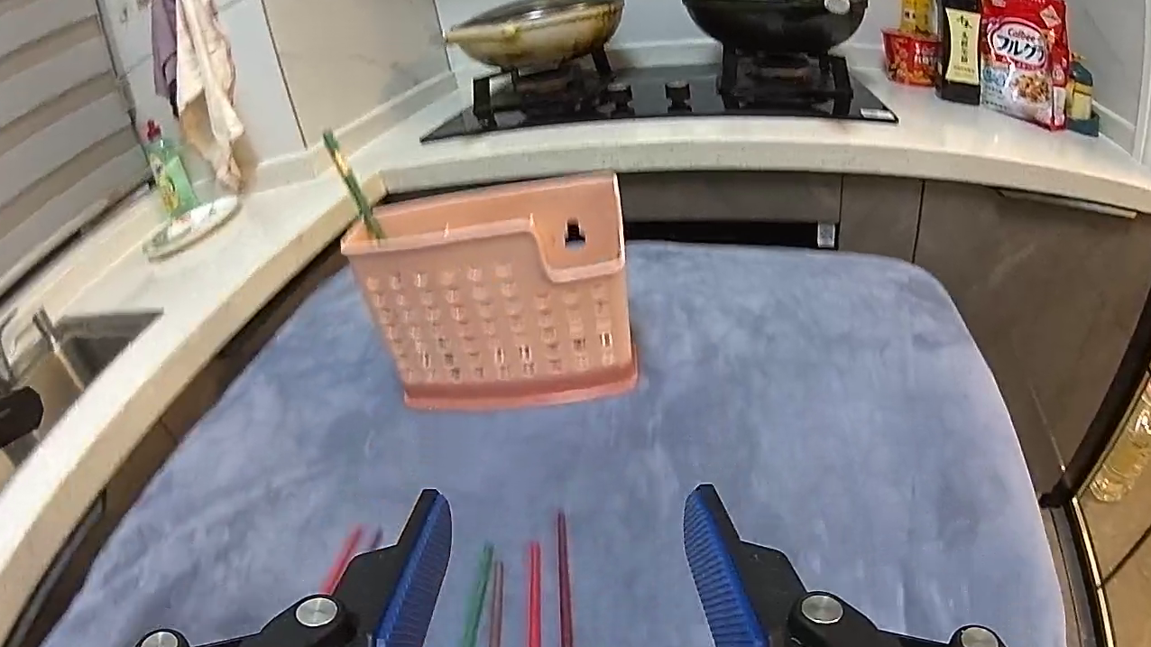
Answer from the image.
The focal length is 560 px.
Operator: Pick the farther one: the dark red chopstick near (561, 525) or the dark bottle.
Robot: dark bottle
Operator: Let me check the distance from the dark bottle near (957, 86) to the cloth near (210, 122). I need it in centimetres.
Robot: 132.2
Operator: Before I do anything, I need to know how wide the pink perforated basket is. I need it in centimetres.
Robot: 17.9
